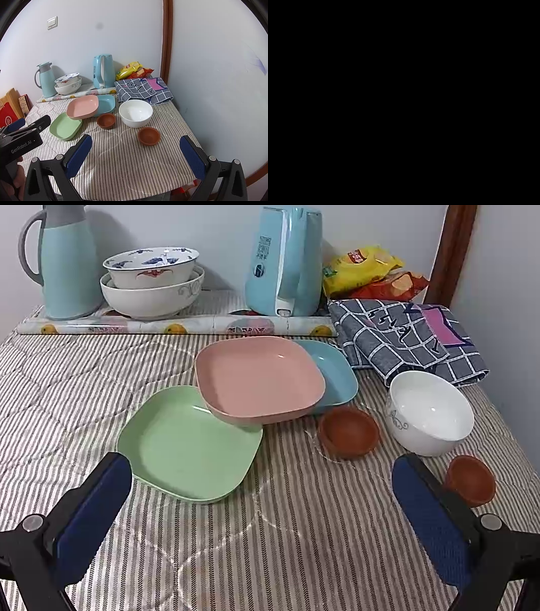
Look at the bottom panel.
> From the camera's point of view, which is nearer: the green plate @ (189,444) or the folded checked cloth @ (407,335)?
The green plate
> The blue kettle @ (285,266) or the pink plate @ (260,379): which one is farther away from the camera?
The blue kettle
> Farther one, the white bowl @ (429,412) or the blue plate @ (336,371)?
The blue plate
